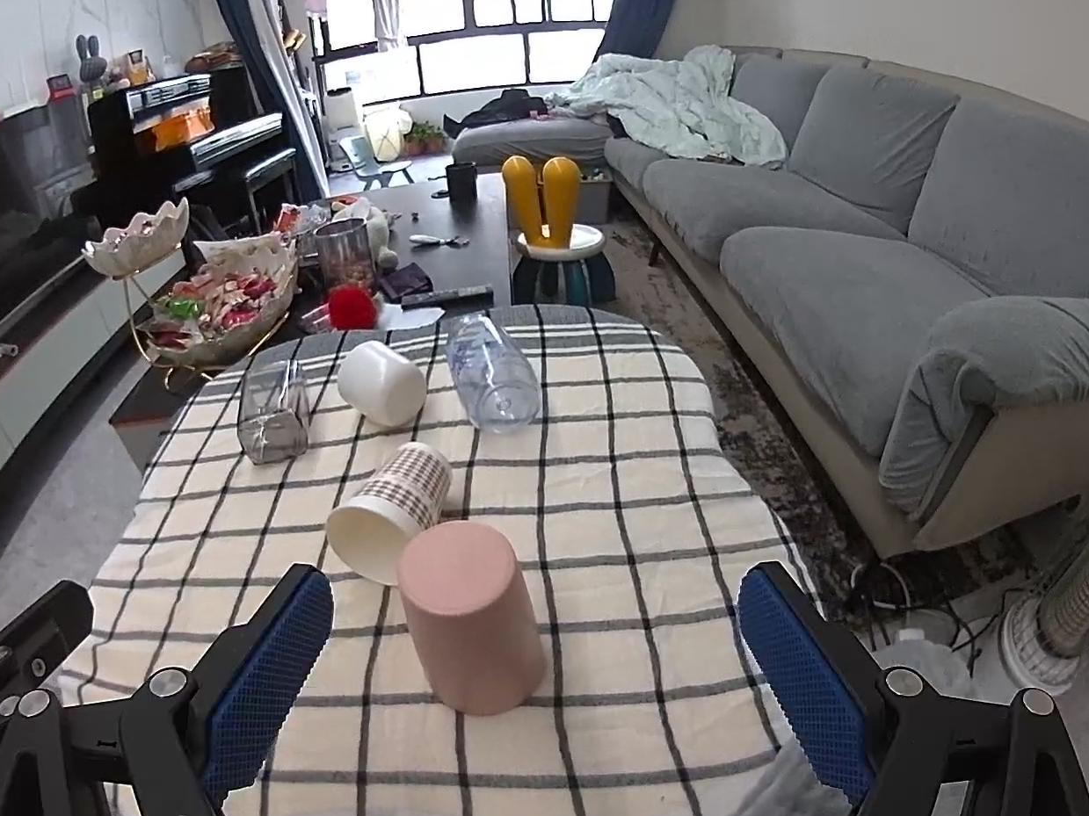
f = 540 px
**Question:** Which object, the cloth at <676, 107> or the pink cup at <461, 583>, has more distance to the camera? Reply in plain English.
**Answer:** The cloth, it's more distant.

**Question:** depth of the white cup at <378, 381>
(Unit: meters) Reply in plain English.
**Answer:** Somewhere near 0.475 metres.

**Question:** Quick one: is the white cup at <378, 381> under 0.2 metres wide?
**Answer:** yep

